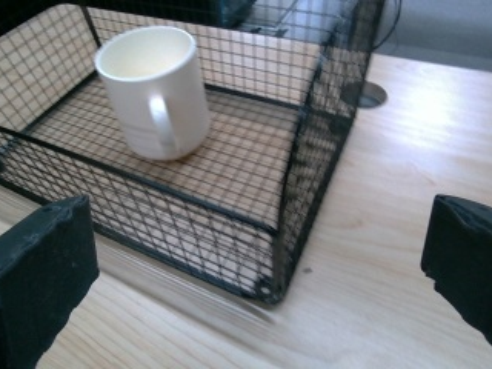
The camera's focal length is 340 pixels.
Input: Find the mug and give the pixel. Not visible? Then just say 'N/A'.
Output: column 156, row 91
